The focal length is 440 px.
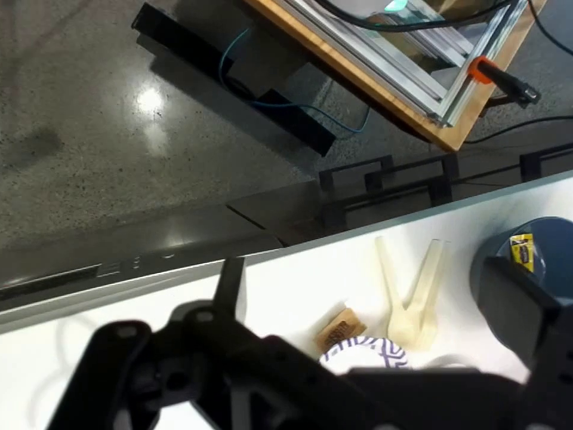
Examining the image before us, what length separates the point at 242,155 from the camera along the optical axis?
1.345 m

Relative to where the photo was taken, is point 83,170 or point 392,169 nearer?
point 392,169

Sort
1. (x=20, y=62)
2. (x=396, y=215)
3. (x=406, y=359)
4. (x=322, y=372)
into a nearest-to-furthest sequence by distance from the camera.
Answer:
1. (x=322, y=372)
2. (x=406, y=359)
3. (x=396, y=215)
4. (x=20, y=62)

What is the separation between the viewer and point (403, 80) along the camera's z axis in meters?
0.610

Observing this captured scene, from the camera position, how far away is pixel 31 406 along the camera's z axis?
18.29 inches

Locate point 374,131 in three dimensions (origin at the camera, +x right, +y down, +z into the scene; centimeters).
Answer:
(28.6, -27.1, 142.4)

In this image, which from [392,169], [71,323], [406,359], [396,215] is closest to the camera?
[71,323]

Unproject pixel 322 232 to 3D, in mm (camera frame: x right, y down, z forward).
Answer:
(50, 24, 606)

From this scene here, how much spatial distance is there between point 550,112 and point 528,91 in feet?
4.077

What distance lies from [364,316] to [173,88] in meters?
0.973

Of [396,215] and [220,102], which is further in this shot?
[220,102]

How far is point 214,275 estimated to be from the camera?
51.0cm

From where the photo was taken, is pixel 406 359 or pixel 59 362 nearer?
pixel 59 362

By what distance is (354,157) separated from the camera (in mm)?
1416

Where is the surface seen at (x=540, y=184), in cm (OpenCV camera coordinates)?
(35.4, -4.3, 61.4)

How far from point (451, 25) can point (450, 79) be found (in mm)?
71

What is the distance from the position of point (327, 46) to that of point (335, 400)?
0.584m

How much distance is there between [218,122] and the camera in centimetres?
131.7

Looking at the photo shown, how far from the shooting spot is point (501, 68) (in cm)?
65.5

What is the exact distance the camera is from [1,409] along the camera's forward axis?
45.8cm

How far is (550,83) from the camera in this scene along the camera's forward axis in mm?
1653

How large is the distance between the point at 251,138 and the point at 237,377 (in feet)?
4.219

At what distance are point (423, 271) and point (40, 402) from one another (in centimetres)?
47.4
